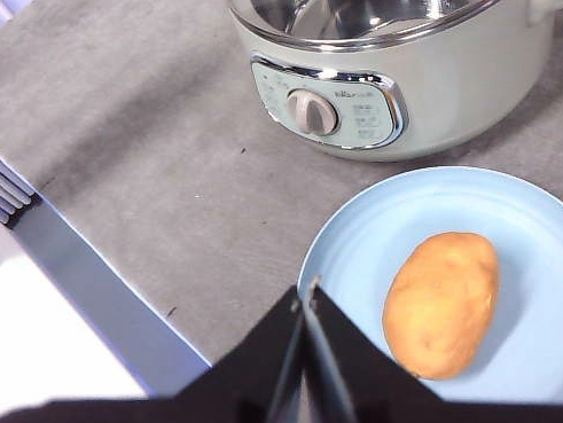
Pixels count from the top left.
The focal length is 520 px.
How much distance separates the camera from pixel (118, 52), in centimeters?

Roughly 61.8 centimeters.

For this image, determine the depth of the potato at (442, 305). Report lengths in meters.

The camera is 0.288 meters from the potato at (442, 305).

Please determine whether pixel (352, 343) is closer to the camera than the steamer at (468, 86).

Yes

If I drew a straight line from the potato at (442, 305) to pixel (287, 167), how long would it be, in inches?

It comes to 8.1 inches.

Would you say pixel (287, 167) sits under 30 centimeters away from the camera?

No

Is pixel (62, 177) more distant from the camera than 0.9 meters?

No

